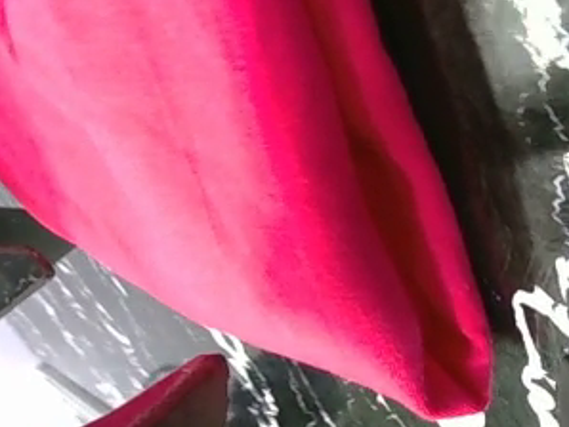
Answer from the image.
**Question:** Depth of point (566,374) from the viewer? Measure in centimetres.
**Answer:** 14.1 cm from the camera.

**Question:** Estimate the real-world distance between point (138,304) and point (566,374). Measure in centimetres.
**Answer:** ~25.4 cm

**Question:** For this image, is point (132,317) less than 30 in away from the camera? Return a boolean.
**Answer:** true

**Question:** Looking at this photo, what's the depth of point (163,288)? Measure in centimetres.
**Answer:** Maybe 21.3 cm.

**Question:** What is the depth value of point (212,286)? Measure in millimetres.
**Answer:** Roughly 177 mm.

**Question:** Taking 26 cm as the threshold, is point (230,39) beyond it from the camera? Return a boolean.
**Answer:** false

